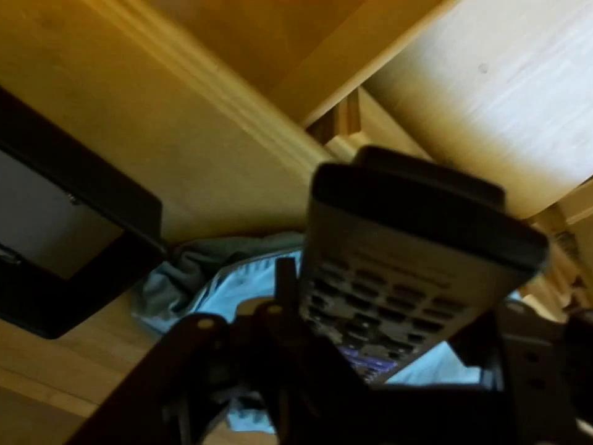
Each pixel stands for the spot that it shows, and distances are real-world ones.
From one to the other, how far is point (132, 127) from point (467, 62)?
49.4cm

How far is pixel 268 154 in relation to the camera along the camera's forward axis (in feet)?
0.977

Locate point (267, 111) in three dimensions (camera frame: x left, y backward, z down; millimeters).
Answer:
(19, -288, -71)

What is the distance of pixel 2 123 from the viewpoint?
0.247 m

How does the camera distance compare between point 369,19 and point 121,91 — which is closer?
point 121,91

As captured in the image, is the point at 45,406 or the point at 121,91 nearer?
the point at 121,91

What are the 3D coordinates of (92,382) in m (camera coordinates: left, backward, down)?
(0.239, -0.522, 0.187)

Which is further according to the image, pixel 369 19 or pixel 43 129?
pixel 369 19

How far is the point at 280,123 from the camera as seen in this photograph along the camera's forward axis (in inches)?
11.57

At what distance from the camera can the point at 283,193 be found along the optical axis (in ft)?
1.047

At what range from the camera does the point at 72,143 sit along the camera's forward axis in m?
0.285

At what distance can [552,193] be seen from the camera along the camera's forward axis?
76.9cm

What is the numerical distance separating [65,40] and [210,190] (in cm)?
12.4

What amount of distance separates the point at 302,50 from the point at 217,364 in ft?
1.154

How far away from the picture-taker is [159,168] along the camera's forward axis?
30.3 centimetres

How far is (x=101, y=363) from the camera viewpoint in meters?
0.487

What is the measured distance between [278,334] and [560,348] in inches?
2.82
